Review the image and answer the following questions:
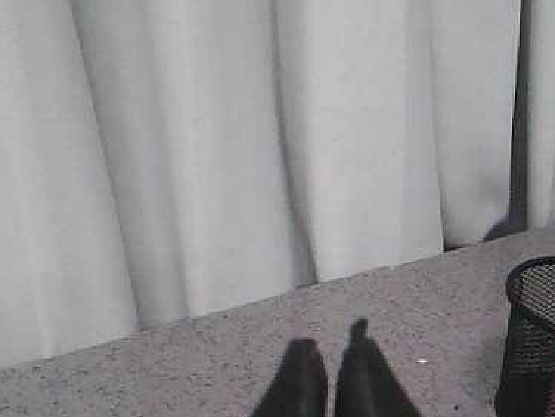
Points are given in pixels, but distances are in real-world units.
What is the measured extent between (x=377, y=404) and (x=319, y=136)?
0.496 m

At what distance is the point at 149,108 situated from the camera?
53.0 cm

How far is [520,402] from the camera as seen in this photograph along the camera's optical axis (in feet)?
1.504

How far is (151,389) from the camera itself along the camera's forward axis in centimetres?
52.3

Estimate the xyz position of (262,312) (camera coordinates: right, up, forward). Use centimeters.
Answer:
(-1.2, -8.5, 59.8)

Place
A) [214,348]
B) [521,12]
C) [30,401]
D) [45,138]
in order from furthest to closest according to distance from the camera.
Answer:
1. [521,12]
2. [214,348]
3. [30,401]
4. [45,138]

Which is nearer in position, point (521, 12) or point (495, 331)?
point (495, 331)

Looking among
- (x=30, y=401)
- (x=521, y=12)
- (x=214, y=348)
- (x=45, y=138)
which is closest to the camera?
(x=45, y=138)

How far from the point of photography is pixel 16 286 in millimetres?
536

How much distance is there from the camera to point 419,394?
1.659 feet

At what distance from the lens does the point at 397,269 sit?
0.649 metres

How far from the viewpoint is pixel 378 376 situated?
0.097m

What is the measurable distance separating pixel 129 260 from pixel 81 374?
90 mm

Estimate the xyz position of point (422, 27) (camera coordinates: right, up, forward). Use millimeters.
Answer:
(113, 140, 555)

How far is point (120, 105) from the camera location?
52.1 centimetres

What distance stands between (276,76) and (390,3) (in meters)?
0.104

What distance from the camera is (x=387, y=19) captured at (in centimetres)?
53.6

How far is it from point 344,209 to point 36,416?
10.94 inches

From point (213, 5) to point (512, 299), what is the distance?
277 millimetres

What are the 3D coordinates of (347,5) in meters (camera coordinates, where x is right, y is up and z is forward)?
(0.051, 0.149, 0.528)

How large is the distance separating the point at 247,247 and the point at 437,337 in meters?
0.168

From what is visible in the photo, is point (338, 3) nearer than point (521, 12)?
Yes

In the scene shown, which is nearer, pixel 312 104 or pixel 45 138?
pixel 45 138
